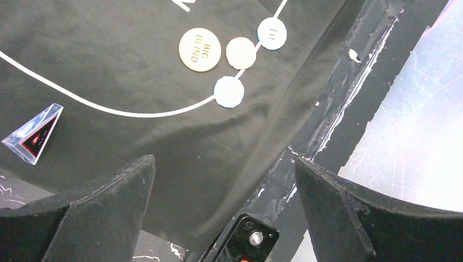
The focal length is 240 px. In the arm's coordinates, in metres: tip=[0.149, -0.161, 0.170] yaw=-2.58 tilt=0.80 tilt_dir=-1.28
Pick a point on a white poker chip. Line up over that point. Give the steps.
White poker chip: at (229, 87)
Spot straight below the gripper: (193, 133)
Gap right in the picture ≈ 0.046 m
Gap up in the picture ≈ 0.058 m
Picture right, in the arm's axes = (cos(yaw), sin(yaw)) = (cos(-2.58), sin(-2.58)) = (-0.846, -0.533)
Picture up, in the arm's axes = (-sin(yaw), cos(yaw)) = (0.533, -0.846)
Move = gap right · picture right + gap up · picture up = 0.046 · (-0.846, -0.533) + 0.058 · (0.533, -0.846) = (-0.008, -0.074) m
New position = tip + move = (0.149, -0.161) + (-0.008, -0.074) = (0.141, -0.235) m
Length of the move = √((-0.008)² + (-0.074)²) = 0.074 m
Already lined up (within 0.02 m)? 0.074 ≥ 0.02, so no
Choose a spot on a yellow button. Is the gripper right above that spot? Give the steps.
Yellow button: at (200, 49)
Spot straight below the gripper: (193, 133)
Gap right in the picture ≈ 0.009 m
Gap up in the picture ≈ 0.102 m
Picture right, in the arm's axes = (cos(yaw), sin(yaw)) = (cos(-2.58), sin(-2.58)) = (-0.846, -0.533)
Picture up, in the arm's axes = (-sin(yaw), cos(yaw)) = (0.533, -0.846)
Move = gap right · picture right + gap up · picture up = 0.009 · (-0.846, -0.533) + 0.102 · (0.533, -0.846) = (0.047, -0.091) m
New position = tip + move = (0.149, -0.161) + (0.047, -0.091) = (0.196, -0.252) m
Length of the move = √(0.047² + (-0.091)²) = 0.102 m
Lined up (within 0.02 m)? 0.102 ≥ 0.02, so no
